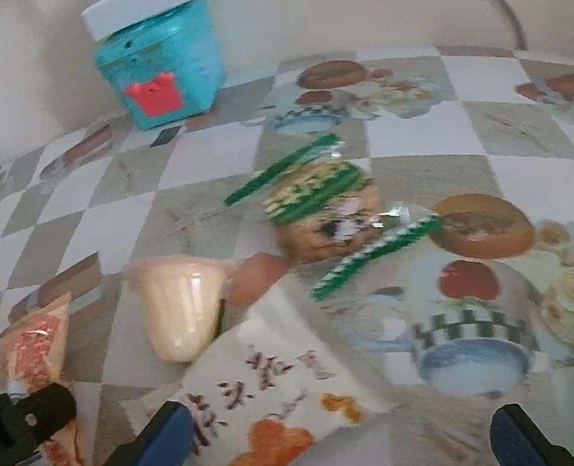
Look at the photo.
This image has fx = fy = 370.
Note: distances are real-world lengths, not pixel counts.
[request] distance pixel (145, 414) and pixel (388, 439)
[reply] 9.1 cm
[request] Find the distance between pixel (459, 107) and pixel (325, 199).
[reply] 13.4 cm
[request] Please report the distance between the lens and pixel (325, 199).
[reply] 15.4 cm
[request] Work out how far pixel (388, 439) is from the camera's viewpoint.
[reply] 10.8 cm
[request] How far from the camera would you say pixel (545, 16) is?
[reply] 23.3 cm
